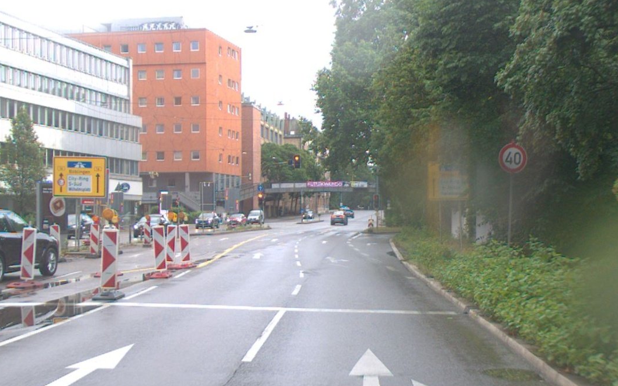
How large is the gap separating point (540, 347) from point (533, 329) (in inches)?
8.6

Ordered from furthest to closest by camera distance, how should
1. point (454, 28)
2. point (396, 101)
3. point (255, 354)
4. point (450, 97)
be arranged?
point (396, 101) → point (450, 97) → point (454, 28) → point (255, 354)

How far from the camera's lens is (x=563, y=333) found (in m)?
9.31

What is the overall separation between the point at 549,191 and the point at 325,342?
42.6 ft

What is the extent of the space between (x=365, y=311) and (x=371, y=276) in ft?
36.2

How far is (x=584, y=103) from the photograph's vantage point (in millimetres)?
15931

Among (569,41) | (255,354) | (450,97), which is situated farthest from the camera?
(450,97)

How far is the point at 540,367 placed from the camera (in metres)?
10.1

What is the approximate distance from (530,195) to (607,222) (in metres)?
3.57

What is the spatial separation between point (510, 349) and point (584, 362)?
2652 mm

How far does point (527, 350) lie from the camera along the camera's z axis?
11085mm

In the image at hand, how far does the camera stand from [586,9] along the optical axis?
14404 millimetres

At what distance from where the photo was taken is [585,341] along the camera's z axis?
360 inches

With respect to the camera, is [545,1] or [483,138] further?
[483,138]

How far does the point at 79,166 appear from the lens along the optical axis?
122 ft

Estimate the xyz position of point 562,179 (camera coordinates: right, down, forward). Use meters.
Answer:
(6.51, -0.34, 23.88)

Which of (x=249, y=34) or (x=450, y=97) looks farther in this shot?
(x=249, y=34)

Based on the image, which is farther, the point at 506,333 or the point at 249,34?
the point at 249,34

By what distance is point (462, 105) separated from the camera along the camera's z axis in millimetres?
26210

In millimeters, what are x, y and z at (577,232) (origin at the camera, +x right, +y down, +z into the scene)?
(7316, 1010, 25235)

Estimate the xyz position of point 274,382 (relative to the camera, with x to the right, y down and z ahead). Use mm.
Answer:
(-331, 1739, 9095)

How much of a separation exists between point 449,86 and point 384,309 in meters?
10.7

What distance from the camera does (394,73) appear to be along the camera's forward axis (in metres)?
40.8
